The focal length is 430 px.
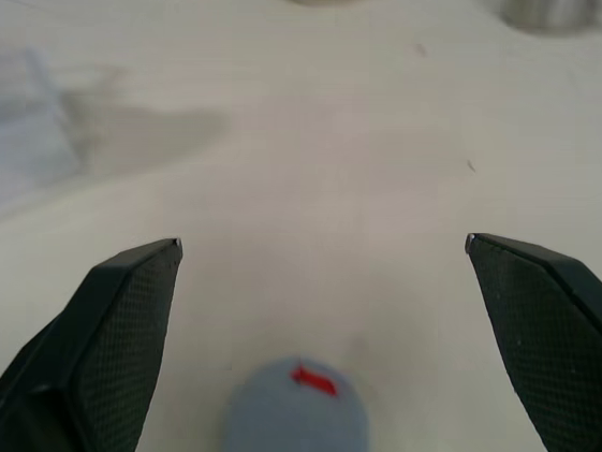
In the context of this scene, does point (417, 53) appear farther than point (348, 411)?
Yes

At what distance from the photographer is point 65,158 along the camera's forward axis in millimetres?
279

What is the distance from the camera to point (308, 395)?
0.147m

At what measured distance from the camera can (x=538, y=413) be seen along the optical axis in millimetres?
77

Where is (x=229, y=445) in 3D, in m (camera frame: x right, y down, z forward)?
(-0.023, 0.069, 0.135)

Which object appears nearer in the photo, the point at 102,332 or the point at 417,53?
the point at 102,332

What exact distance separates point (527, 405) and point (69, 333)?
3.16 inches

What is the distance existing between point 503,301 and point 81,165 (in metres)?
0.268

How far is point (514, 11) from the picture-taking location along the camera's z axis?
392 mm

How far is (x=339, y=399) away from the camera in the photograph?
0.145m

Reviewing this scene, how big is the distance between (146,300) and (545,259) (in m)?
0.074

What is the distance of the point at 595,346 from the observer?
6.4 centimetres

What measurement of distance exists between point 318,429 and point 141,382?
0.269ft

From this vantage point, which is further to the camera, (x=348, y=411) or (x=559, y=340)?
(x=348, y=411)

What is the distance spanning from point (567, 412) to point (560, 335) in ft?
0.040

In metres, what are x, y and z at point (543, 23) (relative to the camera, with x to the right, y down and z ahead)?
(0.217, -0.182, 0.376)

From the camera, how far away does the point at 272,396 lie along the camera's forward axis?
146mm

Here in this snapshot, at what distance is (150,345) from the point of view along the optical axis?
8.1 centimetres

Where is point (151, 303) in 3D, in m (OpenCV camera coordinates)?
(-0.029, 0.015, 0.083)

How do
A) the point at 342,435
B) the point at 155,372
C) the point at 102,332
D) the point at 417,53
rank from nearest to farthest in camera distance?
1. the point at 102,332
2. the point at 155,372
3. the point at 342,435
4. the point at 417,53

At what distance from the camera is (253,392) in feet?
0.481

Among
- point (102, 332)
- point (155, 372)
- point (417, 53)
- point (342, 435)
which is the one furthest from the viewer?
point (417, 53)
